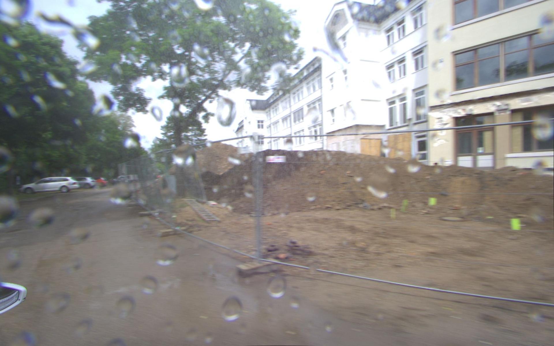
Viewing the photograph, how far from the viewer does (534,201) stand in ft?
27.6

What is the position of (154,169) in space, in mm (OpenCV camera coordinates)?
(-3879, -253, 8951)

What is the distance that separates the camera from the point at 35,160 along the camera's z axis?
28.0m

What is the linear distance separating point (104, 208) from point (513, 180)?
610 inches

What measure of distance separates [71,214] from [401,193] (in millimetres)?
12462

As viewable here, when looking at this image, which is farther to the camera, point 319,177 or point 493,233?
point 319,177

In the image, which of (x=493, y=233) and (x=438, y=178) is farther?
(x=438, y=178)

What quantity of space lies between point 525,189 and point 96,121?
25638mm

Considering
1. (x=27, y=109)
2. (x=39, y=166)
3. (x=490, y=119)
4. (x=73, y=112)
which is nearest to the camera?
(x=27, y=109)

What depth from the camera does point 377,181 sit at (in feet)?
37.3

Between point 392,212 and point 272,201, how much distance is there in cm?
427

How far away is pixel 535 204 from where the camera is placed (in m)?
8.31

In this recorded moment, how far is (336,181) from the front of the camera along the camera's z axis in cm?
1113

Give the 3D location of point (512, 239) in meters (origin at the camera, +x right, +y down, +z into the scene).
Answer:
(4.74, 1.19, 5.70)

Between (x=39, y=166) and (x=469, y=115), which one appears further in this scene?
(x=39, y=166)

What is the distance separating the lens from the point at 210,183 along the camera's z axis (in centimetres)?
1556

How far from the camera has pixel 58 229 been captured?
782 centimetres

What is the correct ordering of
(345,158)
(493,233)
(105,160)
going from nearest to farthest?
(493,233) → (345,158) → (105,160)

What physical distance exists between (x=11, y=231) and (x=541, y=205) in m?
14.9

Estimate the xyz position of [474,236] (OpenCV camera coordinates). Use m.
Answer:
(4.17, 1.19, 6.00)

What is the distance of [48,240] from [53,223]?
2695 millimetres

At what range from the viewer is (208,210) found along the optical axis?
391 inches

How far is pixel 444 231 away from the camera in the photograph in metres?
6.46
